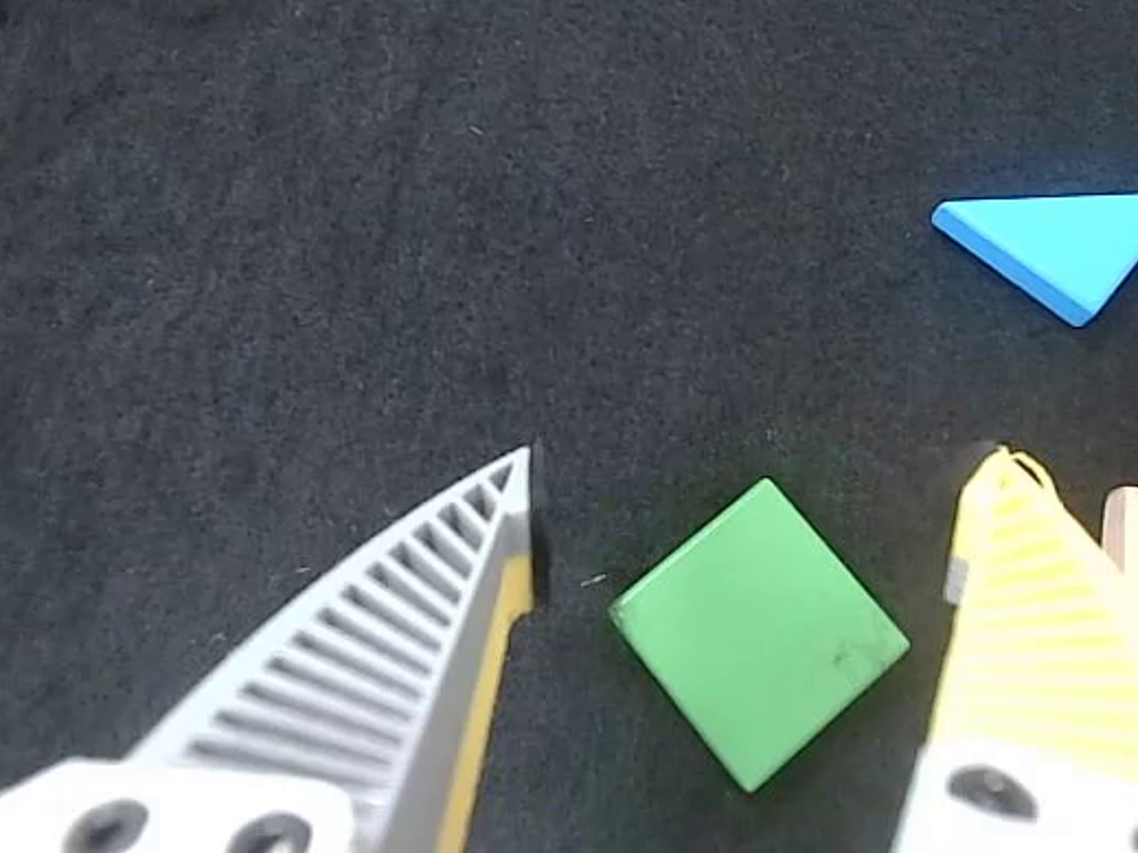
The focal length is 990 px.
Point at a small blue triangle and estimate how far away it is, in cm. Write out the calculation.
Position in the image: (1066, 240)
Edge pixels: (1059, 197), (1063, 319)
Apparent size = sqrt((1063 - 1059)^2 + (319 - 197)^2) = 122 px
Real size ≈ 2.4 cm
Depth = focal length * real size / apparent size = 990 * 2.4 / 122 = 19.5 cm
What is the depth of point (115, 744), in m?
0.164
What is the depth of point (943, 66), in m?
0.209
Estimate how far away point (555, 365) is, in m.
0.187
